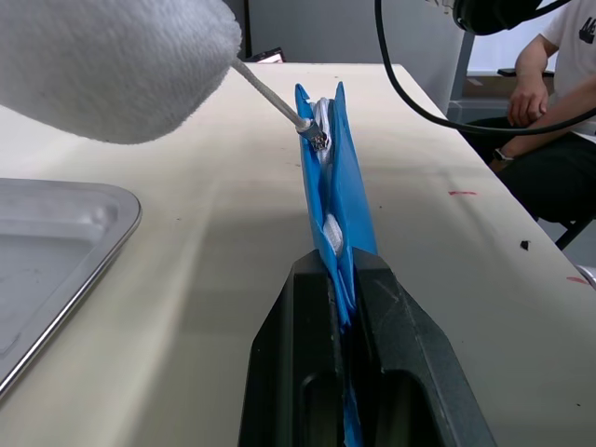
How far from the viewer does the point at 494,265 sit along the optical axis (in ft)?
0.657

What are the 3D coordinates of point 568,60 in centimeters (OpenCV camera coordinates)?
(75.4, -45.6, 101.5)

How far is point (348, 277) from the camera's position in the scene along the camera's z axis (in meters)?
0.074

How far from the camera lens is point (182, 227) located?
0.761ft

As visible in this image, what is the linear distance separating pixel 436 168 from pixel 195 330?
0.769 ft

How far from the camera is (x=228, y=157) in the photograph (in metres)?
0.321

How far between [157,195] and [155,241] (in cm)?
6.0

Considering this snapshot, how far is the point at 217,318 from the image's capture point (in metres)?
0.168

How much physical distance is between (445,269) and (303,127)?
0.424 ft

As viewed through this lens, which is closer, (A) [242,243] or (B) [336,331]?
(B) [336,331]

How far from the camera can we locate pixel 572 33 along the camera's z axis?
1.002 m

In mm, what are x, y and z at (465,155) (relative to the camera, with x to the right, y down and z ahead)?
(147, -60, 324)

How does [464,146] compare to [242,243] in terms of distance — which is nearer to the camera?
[242,243]

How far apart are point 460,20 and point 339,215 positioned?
10.65 inches

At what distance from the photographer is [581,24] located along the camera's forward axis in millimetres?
977

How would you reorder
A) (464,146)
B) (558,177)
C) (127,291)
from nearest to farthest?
(127,291)
(464,146)
(558,177)

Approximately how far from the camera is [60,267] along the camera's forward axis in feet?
0.669

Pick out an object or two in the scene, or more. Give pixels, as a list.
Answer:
- person [549, 111]
